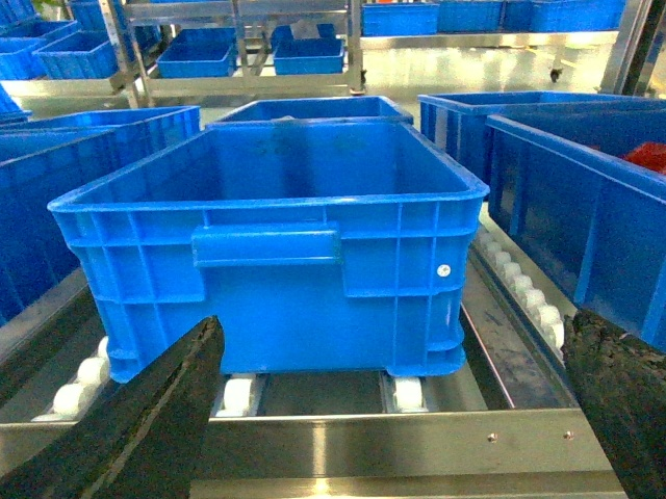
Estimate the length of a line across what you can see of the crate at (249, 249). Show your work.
True size ≈ 28.9 cm
Edge pixels: (77, 253), (467, 245)
Apparent size = √((467 - 77)² + (253 - 245)²) = 390 px
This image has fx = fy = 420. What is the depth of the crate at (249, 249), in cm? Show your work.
Depth = focal length × true size / apparent size = 420 × 28.9 / 390 = 31.1 cm
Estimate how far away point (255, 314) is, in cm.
32.8
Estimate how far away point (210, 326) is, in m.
0.096
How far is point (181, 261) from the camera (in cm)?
30.5
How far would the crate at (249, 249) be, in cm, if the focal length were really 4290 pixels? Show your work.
Depth = focal length × true size / apparent size = 4290 × 28.9 / 390 = 317.9 cm
